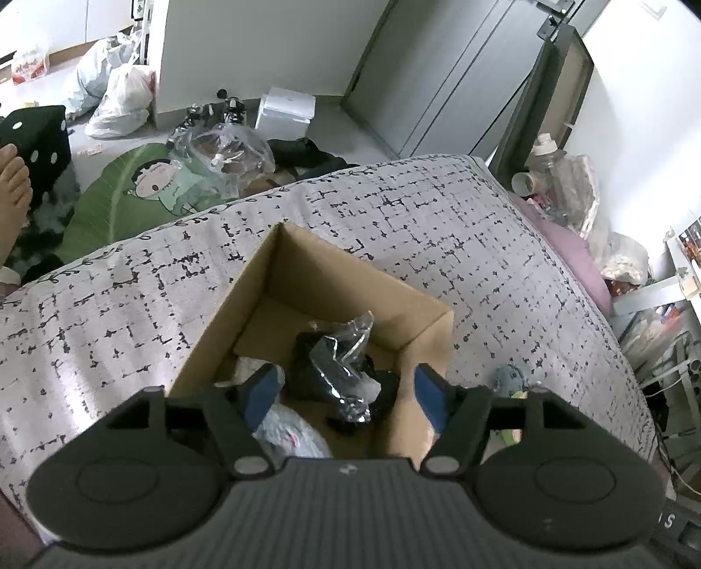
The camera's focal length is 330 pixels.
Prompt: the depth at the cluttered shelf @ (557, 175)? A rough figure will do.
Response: 63 centimeters

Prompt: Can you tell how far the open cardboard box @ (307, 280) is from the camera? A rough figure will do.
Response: 26 centimeters

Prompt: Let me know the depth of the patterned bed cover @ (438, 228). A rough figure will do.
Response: 43 centimeters

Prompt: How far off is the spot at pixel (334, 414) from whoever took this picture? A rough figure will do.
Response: 25 centimeters

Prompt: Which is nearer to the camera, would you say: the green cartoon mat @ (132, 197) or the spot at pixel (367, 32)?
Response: the green cartoon mat @ (132, 197)

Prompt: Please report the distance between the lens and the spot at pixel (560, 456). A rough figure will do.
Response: 5 centimeters

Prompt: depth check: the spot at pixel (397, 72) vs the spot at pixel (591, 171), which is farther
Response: the spot at pixel (397, 72)

